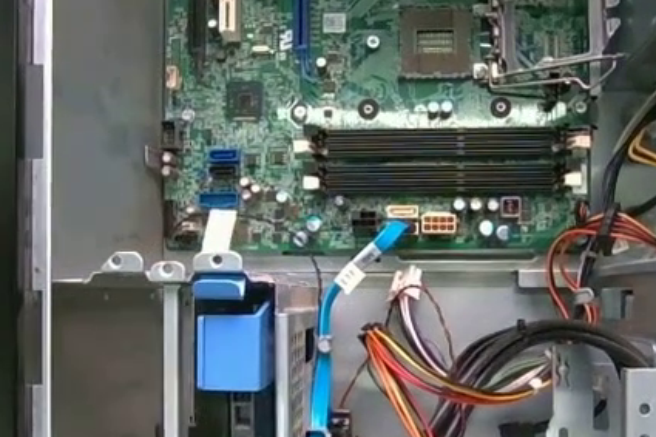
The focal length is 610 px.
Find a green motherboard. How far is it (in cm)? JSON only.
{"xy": [352, 48], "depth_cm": 34.8}
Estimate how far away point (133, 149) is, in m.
0.32
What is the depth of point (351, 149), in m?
0.34
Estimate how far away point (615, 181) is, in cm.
33.1
